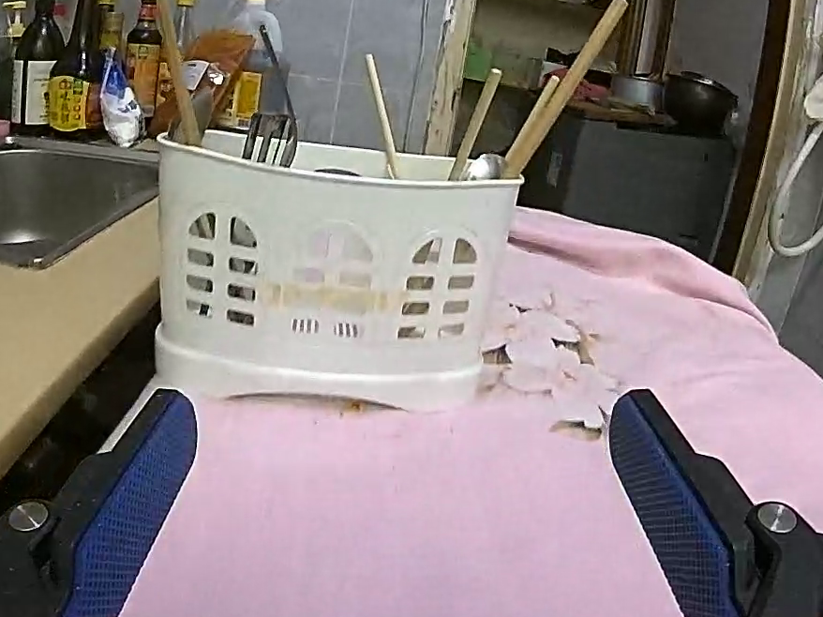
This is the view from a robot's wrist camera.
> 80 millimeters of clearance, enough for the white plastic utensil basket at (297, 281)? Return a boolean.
False
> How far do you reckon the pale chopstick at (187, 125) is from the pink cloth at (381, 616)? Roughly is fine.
About 216 millimeters
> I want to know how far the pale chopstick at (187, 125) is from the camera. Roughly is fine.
About 246 millimeters
